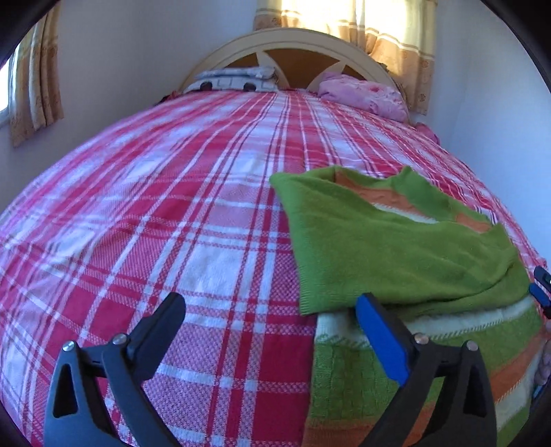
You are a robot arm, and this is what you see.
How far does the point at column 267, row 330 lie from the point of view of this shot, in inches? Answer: Close to 4.6 inches.
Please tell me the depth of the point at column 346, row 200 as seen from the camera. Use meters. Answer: Around 0.191 meters.
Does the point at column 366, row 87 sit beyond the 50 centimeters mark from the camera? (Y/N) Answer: Y.
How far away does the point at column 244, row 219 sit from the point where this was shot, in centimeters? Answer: Estimated at 19.0 centimeters.
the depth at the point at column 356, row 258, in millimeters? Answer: Maybe 136 millimeters.
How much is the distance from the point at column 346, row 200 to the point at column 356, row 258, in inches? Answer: Around 3.0 inches.
